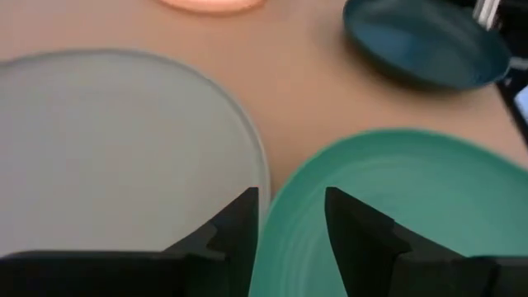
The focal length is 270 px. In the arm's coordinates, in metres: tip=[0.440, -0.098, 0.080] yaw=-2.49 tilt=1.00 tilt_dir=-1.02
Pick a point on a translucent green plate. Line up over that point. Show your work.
Translucent green plate: at (440, 185)
Where the gripper would land: (269, 240)
Offset right in the picture ≈ 0.143 m
Offset up in the picture ≈ 0.057 m
Picture right, in the arm's axes = (cos(yaw), sin(yaw)) = (cos(-2.49), sin(-2.49)) = (-0.795, -0.606)
Picture up, in the arm's axes = (-sin(yaw), cos(yaw)) = (0.606, -0.795)
Move = offset right × picture right + offset up × picture up = 0.143 × (-0.795, -0.606) + 0.057 × (0.606, -0.795) = (-0.079, -0.132) m
Goal = tip + move = (0.440, -0.098) + (-0.079, -0.132) = (0.361, -0.230) m
Length of the move = √((-0.079)² + (-0.132)²) = 0.154 m
Lined up before the move (within 0.02 m)? 0.154 ≥ 0.02, so no
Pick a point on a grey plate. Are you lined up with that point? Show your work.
Grey plate: at (133, 152)
Where the gripper would land: (269, 240)
Offset right in the picture ≈ -0.099 m
Offset up in the picture ≈ 0.065 m
Picture right, in the arm's axes = (cos(yaw), sin(yaw)) = (cos(-2.49), sin(-2.49)) = (-0.795, -0.606)
Picture up, in the arm's axes = (-sin(yaw), cos(yaw)) = (0.606, -0.795)
Move = offset right × picture right + offset up × picture up = -0.099 × (-0.795, -0.606) + 0.065 × (0.606, -0.795) = (0.118, 0.008) m
Goal = tip + move = (0.440, -0.098) + (0.118, 0.008) = (0.558, -0.090) m
Length of the move = √(0.118² + 0.008²) = 0.118 m
Lined up (within 0.02 m)? 0.118 ≥ 0.02, so no
